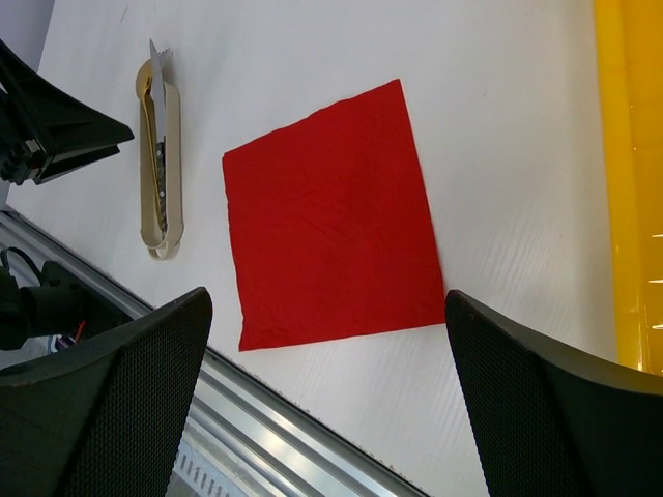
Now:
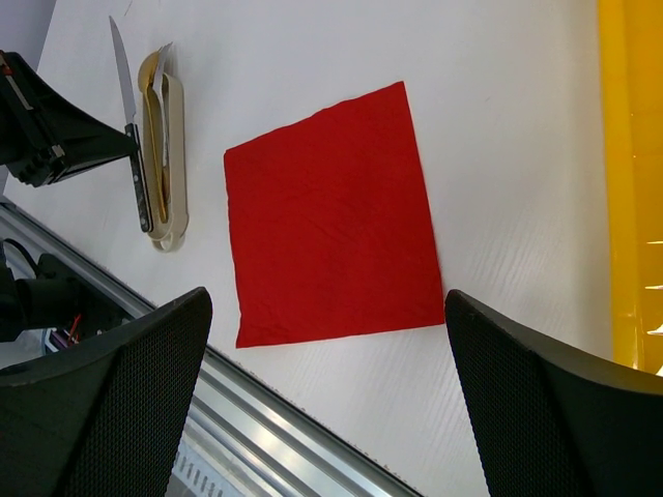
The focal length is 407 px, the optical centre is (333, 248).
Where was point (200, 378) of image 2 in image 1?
[203, 380]
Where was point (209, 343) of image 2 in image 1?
[211, 345]
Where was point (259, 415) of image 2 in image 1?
[265, 418]
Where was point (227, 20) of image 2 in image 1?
[222, 23]
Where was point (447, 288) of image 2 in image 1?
[447, 287]
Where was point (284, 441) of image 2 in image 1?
[290, 444]
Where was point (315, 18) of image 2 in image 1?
[310, 18]
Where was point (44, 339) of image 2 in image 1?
[49, 345]
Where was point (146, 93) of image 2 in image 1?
[143, 100]
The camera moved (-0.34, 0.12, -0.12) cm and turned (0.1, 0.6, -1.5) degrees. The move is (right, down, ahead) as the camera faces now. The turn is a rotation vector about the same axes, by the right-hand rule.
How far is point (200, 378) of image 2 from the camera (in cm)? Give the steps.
Match in image 1: (203, 380)
Lens distortion: small
With the camera's turn undone = (203, 380) rotated by (-0.1, -0.6, 1.5) degrees = (195, 378)
Shift in x = 195 − 200 = -5 px, too small to triangulate
Depth by eye ≈ 41.6 cm
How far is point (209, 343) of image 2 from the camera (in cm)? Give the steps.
Match in image 1: (211, 345)
Lens distortion: small
With the camera's turn undone = (211, 345) rotated by (-0.1, -0.6, 1.5) degrees = (204, 343)
Shift in x = 204 − 209 = -5 px, too small to triangulate
Depth by eye ≈ 41.4 cm
